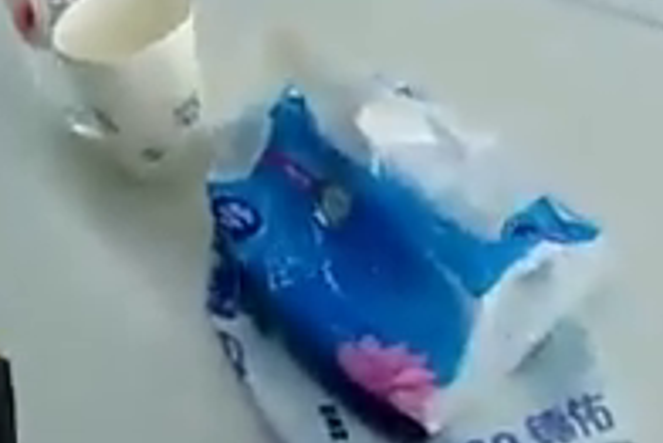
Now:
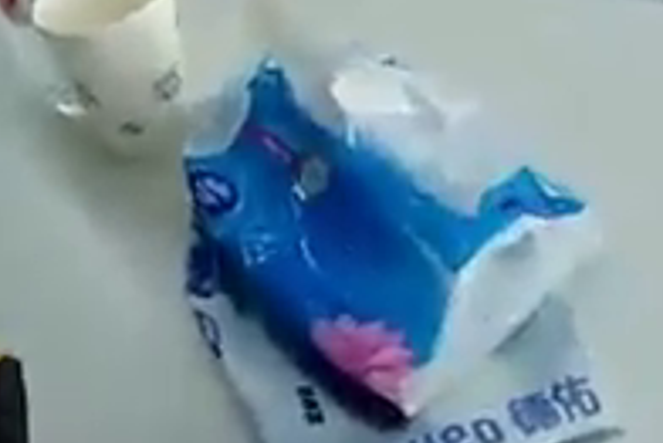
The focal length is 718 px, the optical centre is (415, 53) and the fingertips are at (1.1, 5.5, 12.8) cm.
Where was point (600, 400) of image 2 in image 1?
[614, 416]
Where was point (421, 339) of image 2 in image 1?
[444, 361]
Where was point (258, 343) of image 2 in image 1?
[282, 362]
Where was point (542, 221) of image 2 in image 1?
[559, 247]
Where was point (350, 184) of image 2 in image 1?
[373, 211]
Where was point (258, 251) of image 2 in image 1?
[283, 276]
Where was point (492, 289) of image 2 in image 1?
[514, 312]
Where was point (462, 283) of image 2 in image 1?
[485, 308]
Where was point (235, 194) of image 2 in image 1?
[258, 219]
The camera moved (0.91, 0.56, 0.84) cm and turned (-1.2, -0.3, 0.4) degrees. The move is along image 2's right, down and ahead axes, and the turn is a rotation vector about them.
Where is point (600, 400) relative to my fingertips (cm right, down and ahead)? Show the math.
Match in image 1: (614, 416)
Lens distortion: too large to triangulate
Depth ~ 19.9 cm
Right of the camera ~ 5.7 cm
Down from the camera ~ 10.8 cm
Offset = (right, down, depth) - fingertips = (5.7, 10.8, 19.9) - (1.1, 5.5, 12.8) = (4.6, 5.3, 7.1) cm
Would closing now pinch that exact spot? no
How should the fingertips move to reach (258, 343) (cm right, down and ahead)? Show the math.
Match in image 1: (282, 362)
Lens distortion: significant, but it mostly cancels in the depth
Corrected for the turn = (282, 362) rotated by (1.2, 0.3, -0.4) degrees = (289, 345)
Parallax in x = 289 - 258 = 31 px
Pixels from centre = 289 - 415 = -126 px
Depth = (focal length * move right - pixels from centre * move ahead) / parallax = (718 * 0.91 - (-126) * 0.84) / 31 = (653.38 - (-105.84)) / 31 = 759.22 / 31 = 24.5 cm
Right of the camera ~ -5.8 cm
Down from the camera ~ 10.7 cm
Offset = (right, down, depth) - fingertips = (-5.8, 10.7, 24.5) - (1.1, 5.5, 12.8) = (-6.9, 5.2, 11.7) cm
Would closing now pinch that exact spot? no
